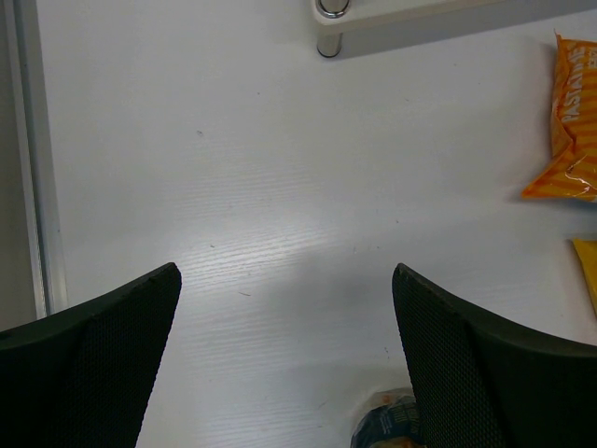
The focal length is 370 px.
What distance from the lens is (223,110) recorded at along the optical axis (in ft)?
1.234

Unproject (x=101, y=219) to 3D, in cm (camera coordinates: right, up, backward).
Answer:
(-19.9, 0.8, -36.7)

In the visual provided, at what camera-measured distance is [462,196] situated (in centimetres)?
36.5

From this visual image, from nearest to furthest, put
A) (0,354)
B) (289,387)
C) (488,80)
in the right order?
(0,354)
(289,387)
(488,80)

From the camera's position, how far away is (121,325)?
10.1cm

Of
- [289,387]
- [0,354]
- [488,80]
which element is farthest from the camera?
[488,80]

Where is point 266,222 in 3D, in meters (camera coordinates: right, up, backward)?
(-0.032, 0.005, -0.365)

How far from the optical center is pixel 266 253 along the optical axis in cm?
36.2

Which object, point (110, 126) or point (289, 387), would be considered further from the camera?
point (110, 126)

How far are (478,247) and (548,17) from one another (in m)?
0.256

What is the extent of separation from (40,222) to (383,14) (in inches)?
15.07

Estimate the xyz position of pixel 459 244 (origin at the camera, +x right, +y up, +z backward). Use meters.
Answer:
(0.159, -0.016, -0.361)

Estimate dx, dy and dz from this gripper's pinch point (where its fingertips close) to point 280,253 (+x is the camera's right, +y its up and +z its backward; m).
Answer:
(-0.012, -0.009, -0.213)

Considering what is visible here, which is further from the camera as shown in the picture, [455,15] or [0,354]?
[455,15]

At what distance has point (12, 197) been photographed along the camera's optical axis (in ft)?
1.214

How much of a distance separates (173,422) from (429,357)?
32.8 centimetres

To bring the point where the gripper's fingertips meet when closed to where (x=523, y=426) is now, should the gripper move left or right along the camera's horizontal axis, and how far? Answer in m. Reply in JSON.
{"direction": "right", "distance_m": 0.045}

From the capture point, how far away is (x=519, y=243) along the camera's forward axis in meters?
0.360

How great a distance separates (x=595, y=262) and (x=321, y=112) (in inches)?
11.67

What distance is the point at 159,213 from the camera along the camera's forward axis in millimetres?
367

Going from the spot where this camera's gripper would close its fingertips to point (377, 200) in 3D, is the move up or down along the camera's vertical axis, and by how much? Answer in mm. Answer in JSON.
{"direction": "up", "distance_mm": 44}

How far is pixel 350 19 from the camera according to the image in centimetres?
30.9

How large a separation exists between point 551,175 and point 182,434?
42.0 centimetres

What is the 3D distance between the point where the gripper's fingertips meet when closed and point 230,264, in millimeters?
222

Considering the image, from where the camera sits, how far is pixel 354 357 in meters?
0.352

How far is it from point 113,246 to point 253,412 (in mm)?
212
